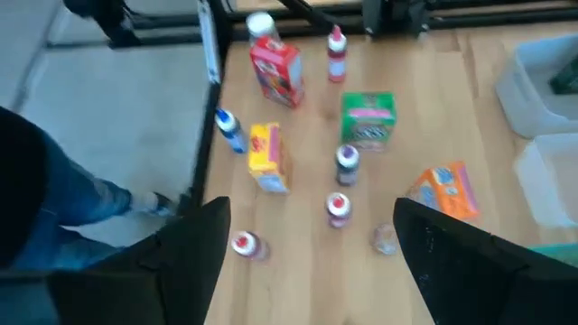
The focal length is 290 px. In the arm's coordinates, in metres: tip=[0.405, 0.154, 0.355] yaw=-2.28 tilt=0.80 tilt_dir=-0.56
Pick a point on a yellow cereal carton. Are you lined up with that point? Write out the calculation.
Yellow cereal carton: at (269, 161)
Spot straight below the gripper: (330, 272)
Error right in the image ≈ -0.071 m
Error up in the image ≈ 0.132 m
Image right, in the arm's axes = (cos(yaw), sin(yaw)) = (cos(-2.28), sin(-2.28)) = (-0.651, -0.759)
Image up, in the arm's axes = (-sin(yaw), cos(yaw)) = (0.759, -0.651)
Move = error right · image right + error up · image up = -0.071 · (-0.651, -0.759) + 0.132 · (0.759, -0.651) = (0.146, -0.032) m
Goal = tip + move = (0.405, 0.154) + (0.146, -0.032) = (0.551, 0.122) m
Distance to move = √(0.146² + (-0.032)²) = 0.149 m
Lined up (within 0.02 m)? 0.149 ≥ 0.02, so no
